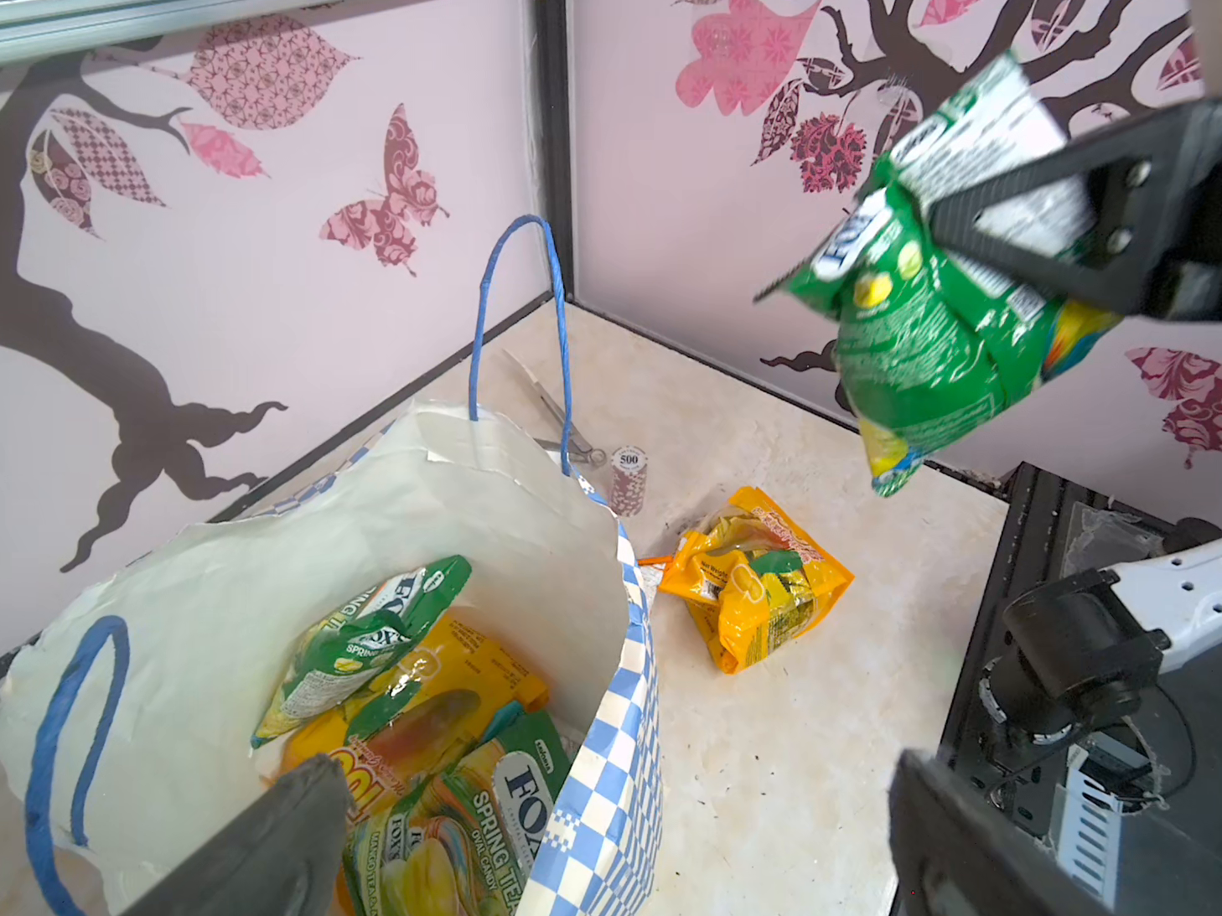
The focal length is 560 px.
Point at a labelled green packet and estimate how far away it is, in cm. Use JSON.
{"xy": [370, 633], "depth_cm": 36.9}
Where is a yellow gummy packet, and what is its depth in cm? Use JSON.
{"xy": [749, 570], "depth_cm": 49.4}
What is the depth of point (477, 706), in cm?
44.7
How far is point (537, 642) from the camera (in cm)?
47.2
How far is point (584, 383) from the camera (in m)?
0.80
